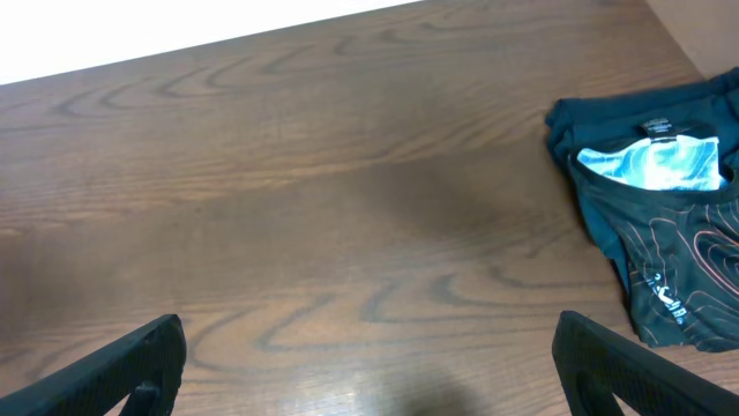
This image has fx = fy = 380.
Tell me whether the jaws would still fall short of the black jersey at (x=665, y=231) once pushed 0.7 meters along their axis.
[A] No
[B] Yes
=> A
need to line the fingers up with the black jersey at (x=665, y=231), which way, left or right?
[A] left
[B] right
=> B
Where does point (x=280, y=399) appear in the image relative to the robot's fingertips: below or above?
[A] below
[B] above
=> A
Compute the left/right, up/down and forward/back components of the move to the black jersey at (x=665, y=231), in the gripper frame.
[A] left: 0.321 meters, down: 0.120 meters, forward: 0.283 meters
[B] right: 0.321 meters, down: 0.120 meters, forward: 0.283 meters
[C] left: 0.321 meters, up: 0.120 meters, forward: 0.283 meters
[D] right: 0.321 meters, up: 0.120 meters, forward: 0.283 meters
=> B
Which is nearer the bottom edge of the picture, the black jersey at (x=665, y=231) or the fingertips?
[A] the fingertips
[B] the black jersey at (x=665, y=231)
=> A
